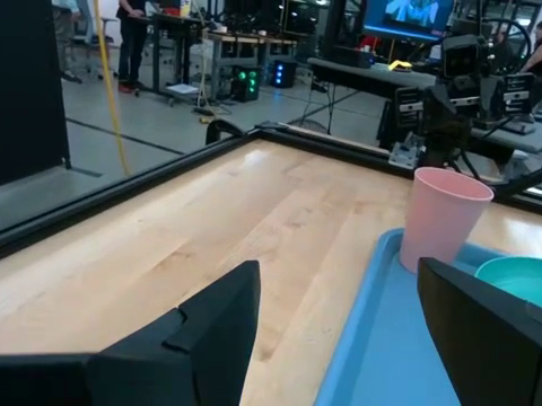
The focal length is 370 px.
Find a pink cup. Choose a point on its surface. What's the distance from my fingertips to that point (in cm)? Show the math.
Where the fingertips would meet: at (336, 270), depth ≈ 11.0 cm
Pink cup: at (451, 197), depth ≈ 37.9 cm
Forward = object depth − fingertip depth = 37.9 − 11.0 = 26.9 cm
Right of the fingertips ≈ 14.5 cm
Down from the fingertips ≈ -2.8 cm
Total distance = √(forward² + right² + down²) = √(26.9² + 14.5² + (-2.8)²) = 30.7 cm
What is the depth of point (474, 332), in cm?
7.7
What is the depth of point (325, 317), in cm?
33.6
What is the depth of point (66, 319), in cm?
26.9
